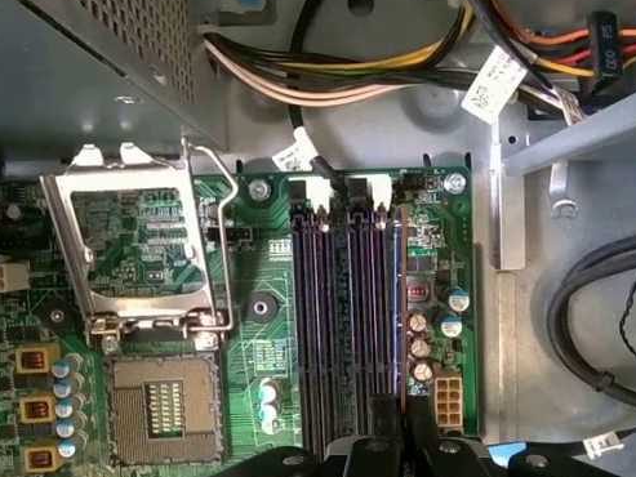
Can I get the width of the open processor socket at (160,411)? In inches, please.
approx. 1.6 in
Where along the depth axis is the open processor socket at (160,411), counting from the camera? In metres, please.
approx. 0.190 m
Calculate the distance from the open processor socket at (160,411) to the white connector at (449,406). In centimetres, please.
approx. 10.7 cm
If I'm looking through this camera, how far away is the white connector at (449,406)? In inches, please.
approx. 7.3 in
